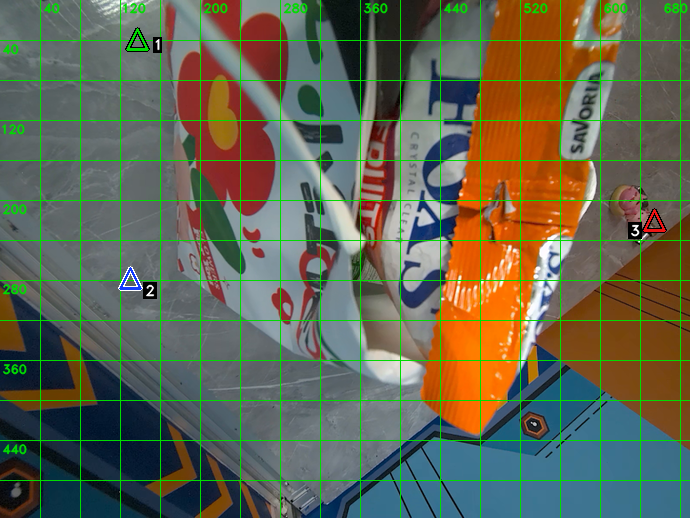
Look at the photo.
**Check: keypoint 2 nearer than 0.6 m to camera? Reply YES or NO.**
YES

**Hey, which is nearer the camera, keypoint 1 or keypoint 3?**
Keypoint 1

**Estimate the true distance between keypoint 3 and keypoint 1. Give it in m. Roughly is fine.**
~0.95 m

